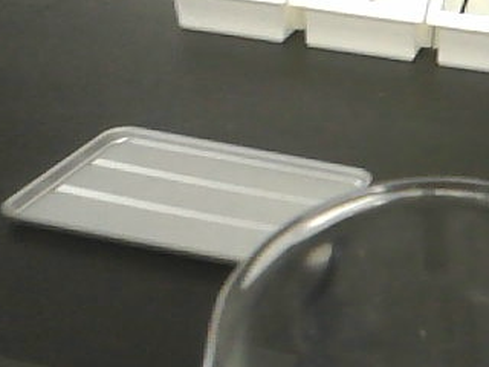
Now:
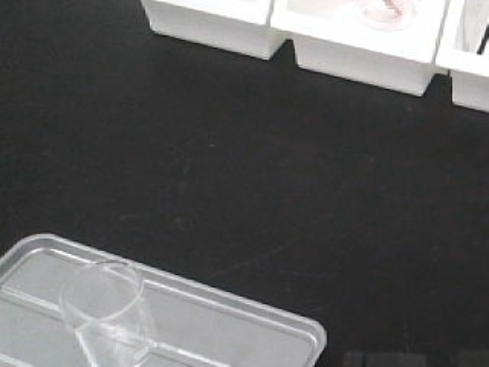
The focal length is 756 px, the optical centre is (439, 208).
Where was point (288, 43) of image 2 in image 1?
[297, 32]
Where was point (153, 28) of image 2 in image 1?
[181, 24]
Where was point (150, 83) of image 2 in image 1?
[187, 54]
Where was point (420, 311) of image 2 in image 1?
[440, 170]
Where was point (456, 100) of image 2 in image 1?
[441, 61]
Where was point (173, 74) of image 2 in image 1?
[204, 49]
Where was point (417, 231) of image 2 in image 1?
[427, 130]
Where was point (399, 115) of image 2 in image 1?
[396, 73]
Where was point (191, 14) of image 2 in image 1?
[218, 4]
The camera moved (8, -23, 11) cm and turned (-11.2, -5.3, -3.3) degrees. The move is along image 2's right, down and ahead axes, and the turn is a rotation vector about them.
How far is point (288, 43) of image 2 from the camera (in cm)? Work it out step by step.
In image 1: (297, 32)
Lens distortion: small
Without the rotation = (297, 32) rotated by (11.2, 5.3, 3.3) degrees = (377, -137)
Parallax in y = -137 - 43 = -180 px
Pixels from centre = -137 - 208 = -345 px
Depth = (focal length × move down - pixels from centre × move ahead) / parallax = (756 × (-23) - (-345) × 11) / (-180) = (-17388 - (-3795)) / (-180) = -13593 / (-180) = 75.5 cm
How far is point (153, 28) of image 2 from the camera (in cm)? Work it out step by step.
In image 1: (181, 24)
Lens distortion: small
Without the rotation = (181, 24) rotated by (11.2, 5.3, 3.3) degrees = (257, -149)
Parallax in y = -149 - 28 = -177 px
Pixels from centre = -149 - 208 = -357 px
Depth = (focal length × move down - pixels from centre × move ahead) / parallax = (756 × (-23) - (-357) × 11) / (-177) = (-17388 - (-3927)) / (-177) = -13461 / (-177) = 76.1 cm
